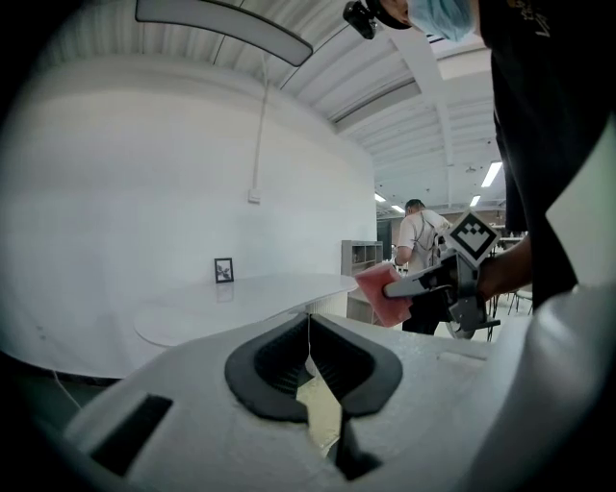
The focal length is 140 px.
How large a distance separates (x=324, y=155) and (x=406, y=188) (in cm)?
324.8

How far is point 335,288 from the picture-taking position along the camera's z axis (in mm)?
777

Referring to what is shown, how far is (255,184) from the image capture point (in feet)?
3.30

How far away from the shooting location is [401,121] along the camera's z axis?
1399mm

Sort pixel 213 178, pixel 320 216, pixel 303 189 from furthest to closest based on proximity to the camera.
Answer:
pixel 320 216 → pixel 303 189 → pixel 213 178

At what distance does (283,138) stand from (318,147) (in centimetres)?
45.5

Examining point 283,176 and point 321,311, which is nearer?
point 321,311

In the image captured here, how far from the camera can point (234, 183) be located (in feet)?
2.99

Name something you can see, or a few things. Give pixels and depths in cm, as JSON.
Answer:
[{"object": "cloth", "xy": [382, 295], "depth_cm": 23.2}]

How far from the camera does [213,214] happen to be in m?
0.83

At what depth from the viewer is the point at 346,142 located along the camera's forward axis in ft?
6.00

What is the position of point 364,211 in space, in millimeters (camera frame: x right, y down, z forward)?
(840, -474, 2025)

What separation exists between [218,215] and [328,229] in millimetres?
1036

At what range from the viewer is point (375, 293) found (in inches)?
9.40

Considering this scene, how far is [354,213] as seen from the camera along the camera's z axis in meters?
1.84

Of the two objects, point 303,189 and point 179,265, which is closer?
point 179,265

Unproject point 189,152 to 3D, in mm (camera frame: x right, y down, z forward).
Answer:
(-771, -601, 694)

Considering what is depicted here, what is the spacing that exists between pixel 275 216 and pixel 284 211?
0.09 meters
